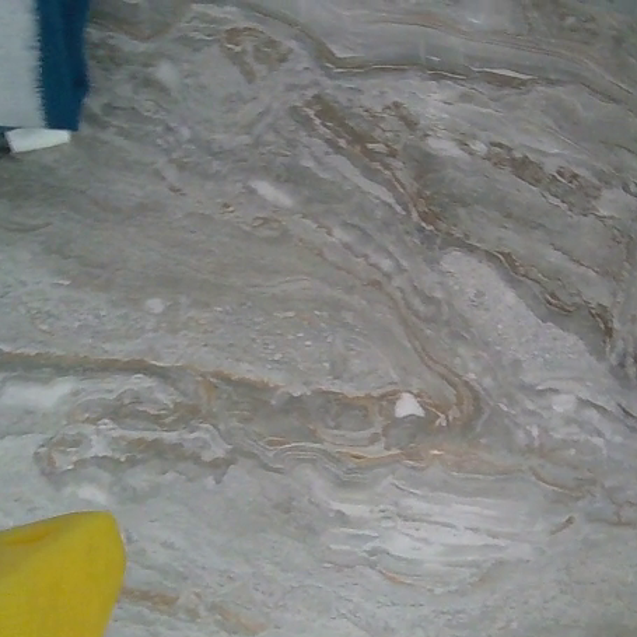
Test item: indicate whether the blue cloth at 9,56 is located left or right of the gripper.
Left

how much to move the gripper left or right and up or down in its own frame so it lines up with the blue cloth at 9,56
Left by 18.0 cm, then up by 8.0 cm

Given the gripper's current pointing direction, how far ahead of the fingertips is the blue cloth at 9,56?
21.4 cm

